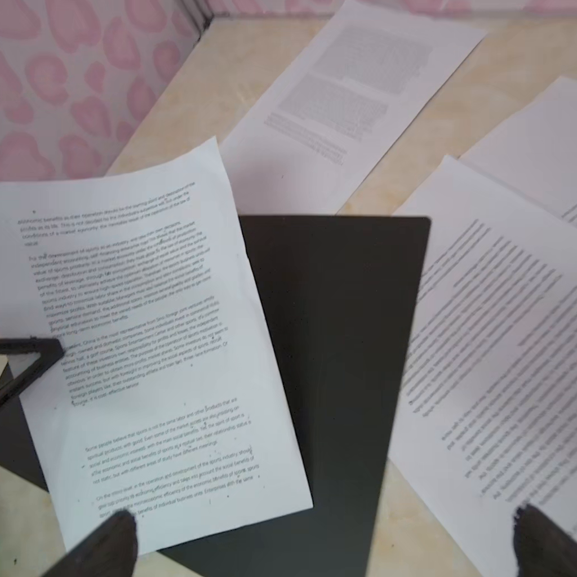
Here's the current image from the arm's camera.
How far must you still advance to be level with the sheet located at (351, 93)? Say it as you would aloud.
Forty-three centimetres
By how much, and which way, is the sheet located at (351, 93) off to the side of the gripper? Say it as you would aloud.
Right by four centimetres
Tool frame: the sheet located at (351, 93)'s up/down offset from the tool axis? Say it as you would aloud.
Up by ten centimetres
